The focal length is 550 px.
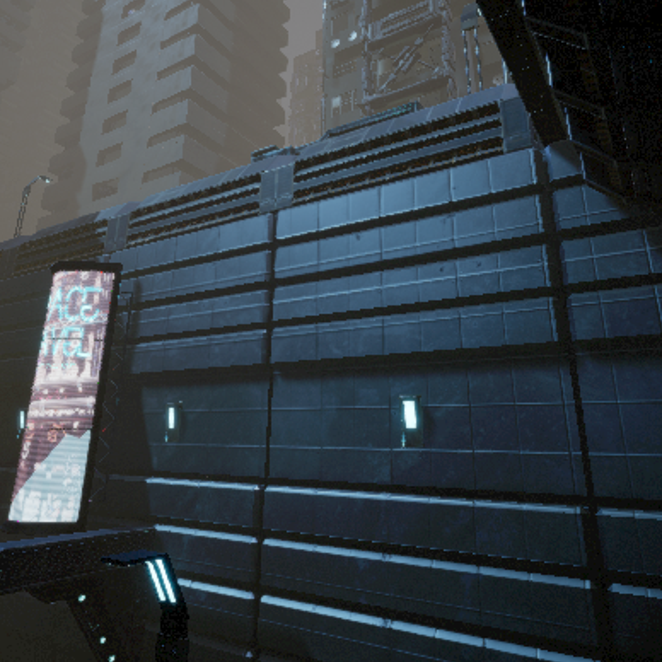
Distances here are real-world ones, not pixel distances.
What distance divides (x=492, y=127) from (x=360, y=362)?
547 cm

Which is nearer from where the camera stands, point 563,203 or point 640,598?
point 640,598

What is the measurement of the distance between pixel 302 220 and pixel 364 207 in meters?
1.56

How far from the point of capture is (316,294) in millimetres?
11566

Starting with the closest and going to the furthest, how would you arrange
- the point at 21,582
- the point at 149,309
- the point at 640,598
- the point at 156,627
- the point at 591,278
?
1. the point at 640,598
2. the point at 591,278
3. the point at 21,582
4. the point at 156,627
5. the point at 149,309

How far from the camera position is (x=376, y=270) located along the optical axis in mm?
11164

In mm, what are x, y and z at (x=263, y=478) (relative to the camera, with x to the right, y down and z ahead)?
(-1434, 3001, 11967)

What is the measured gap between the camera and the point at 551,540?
8.66m

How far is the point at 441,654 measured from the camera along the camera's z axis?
9.22 metres

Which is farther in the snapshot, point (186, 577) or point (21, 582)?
point (186, 577)

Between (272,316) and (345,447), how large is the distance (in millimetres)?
3341

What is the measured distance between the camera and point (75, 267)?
14.4m

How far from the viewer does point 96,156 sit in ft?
140

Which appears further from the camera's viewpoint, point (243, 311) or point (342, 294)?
point (243, 311)

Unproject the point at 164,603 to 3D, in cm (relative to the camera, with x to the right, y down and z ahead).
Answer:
(-174, 277, 610)

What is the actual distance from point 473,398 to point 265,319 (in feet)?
15.8

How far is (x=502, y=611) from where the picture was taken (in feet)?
29.1

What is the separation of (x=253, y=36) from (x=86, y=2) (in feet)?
61.8

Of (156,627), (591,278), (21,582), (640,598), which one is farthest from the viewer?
(156,627)

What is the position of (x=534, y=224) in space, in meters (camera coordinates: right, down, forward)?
(3.54, -1.89, 9.45)

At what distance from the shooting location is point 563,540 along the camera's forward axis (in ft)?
28.1

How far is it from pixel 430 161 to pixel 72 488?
473 inches

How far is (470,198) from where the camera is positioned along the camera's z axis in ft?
33.3
